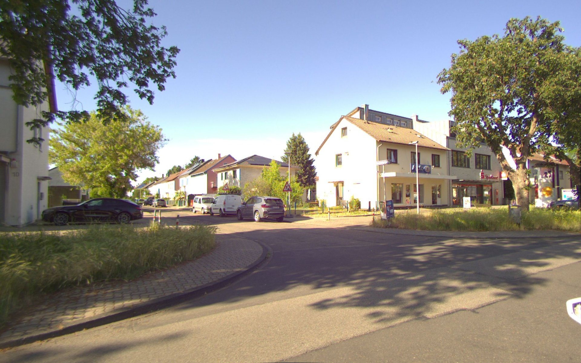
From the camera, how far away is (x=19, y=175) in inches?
536

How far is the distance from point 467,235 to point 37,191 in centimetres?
2316

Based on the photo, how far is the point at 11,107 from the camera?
13505 millimetres

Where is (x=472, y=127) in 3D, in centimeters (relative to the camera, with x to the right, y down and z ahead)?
(875, -263, 1450)

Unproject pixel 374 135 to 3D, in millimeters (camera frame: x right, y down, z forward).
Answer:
(7435, -4241, 26962)

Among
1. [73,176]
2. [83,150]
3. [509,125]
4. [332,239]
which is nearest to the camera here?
[332,239]

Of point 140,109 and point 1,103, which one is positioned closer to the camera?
point 1,103

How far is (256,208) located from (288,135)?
48082 mm

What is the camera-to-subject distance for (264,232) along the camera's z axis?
1237 centimetres

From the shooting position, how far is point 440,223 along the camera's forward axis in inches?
518

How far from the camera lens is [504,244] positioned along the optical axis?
8.76 metres

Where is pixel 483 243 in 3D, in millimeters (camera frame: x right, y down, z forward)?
(5863, 1763, 9168)

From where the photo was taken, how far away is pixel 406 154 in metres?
29.3

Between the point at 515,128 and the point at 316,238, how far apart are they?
47.6ft

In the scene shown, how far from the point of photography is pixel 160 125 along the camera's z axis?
38.2m

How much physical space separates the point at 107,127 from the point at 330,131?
80.1ft

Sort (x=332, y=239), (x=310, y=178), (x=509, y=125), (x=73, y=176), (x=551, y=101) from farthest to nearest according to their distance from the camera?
(x=310, y=178)
(x=73, y=176)
(x=509, y=125)
(x=551, y=101)
(x=332, y=239)

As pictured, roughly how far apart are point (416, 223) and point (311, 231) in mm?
5039

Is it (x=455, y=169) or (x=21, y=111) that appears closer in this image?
(x=21, y=111)

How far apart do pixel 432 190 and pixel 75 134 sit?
39.6 meters

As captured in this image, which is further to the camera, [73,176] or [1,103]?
[73,176]

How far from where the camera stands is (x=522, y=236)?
34.9 ft

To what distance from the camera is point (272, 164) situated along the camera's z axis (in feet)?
120
